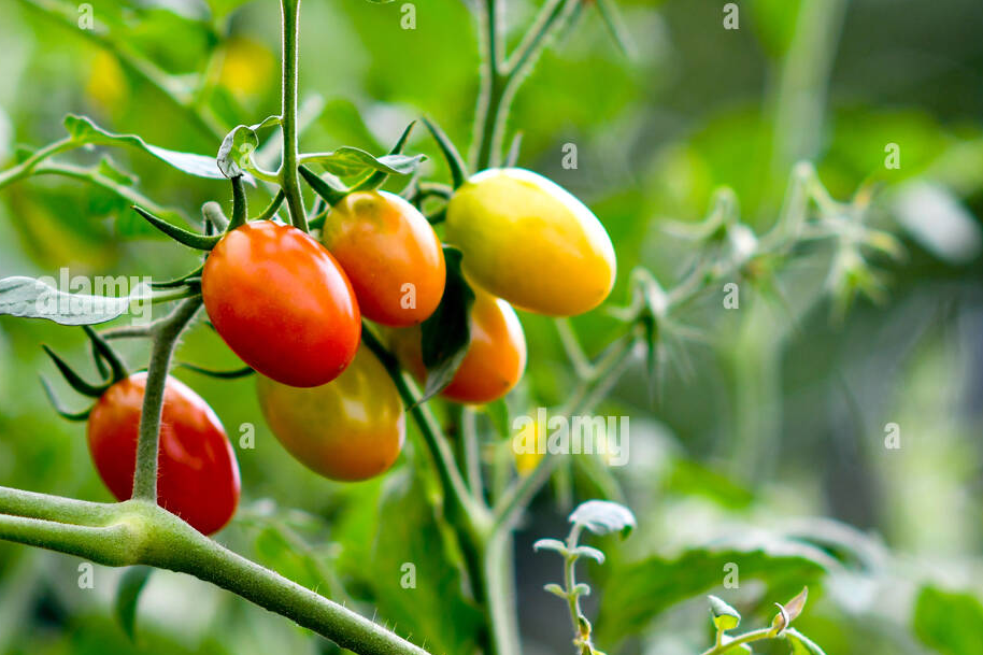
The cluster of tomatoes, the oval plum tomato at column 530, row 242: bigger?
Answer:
the cluster of tomatoes
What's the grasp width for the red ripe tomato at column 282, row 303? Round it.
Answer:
approximately 3cm
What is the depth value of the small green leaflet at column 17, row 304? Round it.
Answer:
approximately 25cm
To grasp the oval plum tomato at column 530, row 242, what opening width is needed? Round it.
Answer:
approximately 2cm
